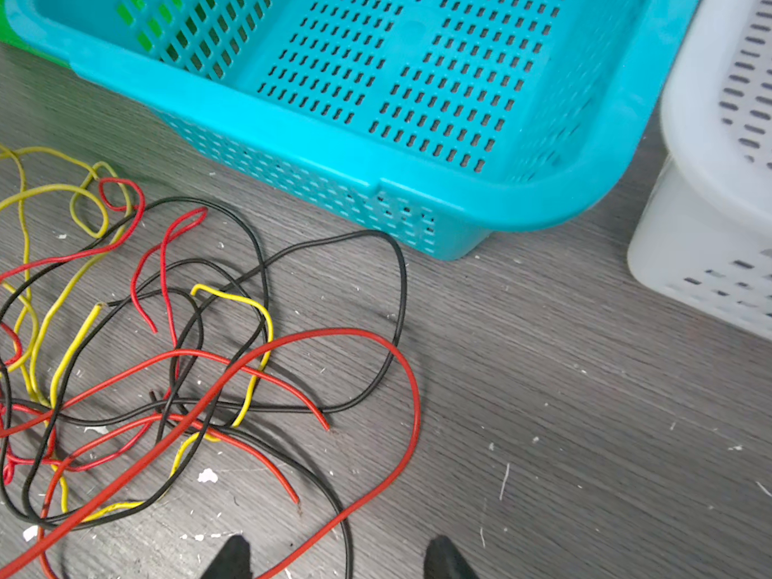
From the end effector fingertips to the blue basket at pixel (451,119) it is twenty-three centimetres.
To face the white basket at pixel (719,255) head-on, the hand should translate thirteen centimetres right and five centimetres up.
Moving straight along its axis, the tool tip reaches the level of the white basket at pixel (719,255) after seven centimetres.
